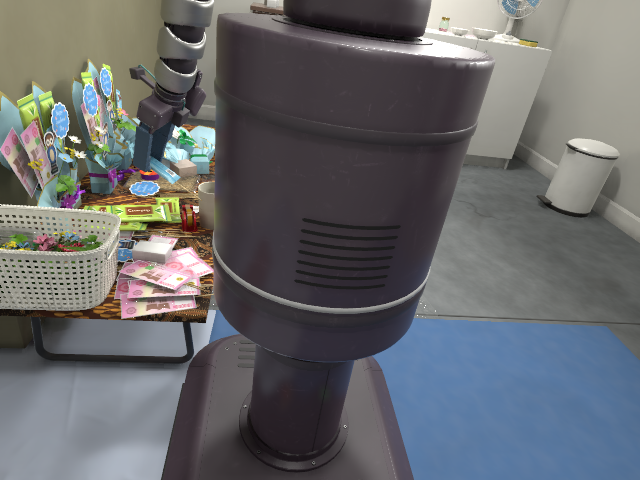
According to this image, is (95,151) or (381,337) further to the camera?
(95,151)

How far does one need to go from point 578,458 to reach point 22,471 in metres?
1.209

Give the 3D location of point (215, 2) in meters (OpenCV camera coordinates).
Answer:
(-0.644, -1.463, 2.616)

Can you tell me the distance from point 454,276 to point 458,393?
1.951 ft

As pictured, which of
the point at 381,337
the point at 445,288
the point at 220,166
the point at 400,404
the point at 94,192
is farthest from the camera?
the point at 445,288

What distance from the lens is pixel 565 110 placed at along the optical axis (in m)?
2.773

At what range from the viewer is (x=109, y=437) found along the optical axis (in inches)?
35.56

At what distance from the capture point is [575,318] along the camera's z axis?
1513 mm

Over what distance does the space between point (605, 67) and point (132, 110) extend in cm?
258.6

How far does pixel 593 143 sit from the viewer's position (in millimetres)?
2217

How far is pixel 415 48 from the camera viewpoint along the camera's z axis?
38.5 cm

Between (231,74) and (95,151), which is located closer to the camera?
(231,74)

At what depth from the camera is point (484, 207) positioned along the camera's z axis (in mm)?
2282

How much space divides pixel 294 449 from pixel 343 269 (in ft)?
1.331

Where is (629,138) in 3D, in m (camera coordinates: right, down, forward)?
(1.658, -0.544, 2.276)

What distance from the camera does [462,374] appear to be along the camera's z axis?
3.927 ft

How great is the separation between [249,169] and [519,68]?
2.669 metres

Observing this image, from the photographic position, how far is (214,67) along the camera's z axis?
9.204 ft

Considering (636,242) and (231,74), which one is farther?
(636,242)

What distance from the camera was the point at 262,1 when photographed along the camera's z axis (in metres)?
2.638

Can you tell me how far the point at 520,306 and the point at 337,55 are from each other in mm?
1445

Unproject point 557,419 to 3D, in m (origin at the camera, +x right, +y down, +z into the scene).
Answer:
(0.618, 0.467, 1.106)

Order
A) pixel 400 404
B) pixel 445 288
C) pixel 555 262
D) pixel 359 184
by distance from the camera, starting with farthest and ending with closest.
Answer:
1. pixel 555 262
2. pixel 445 288
3. pixel 400 404
4. pixel 359 184
